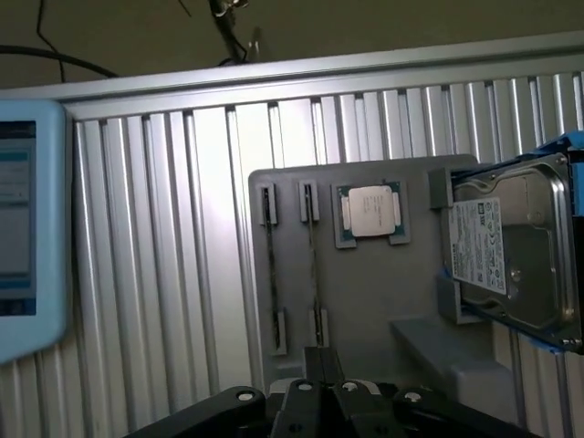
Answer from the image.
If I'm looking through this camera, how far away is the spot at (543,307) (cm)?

Around 19.0 centimetres.

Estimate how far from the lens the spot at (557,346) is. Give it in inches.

Looks like 7.4 inches.

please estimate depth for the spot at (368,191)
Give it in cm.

About 30.8 centimetres.

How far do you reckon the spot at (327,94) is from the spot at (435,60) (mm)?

Approximately 105 millimetres.

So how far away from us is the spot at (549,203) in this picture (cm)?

18.0 centimetres.

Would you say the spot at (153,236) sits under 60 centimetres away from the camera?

Yes.

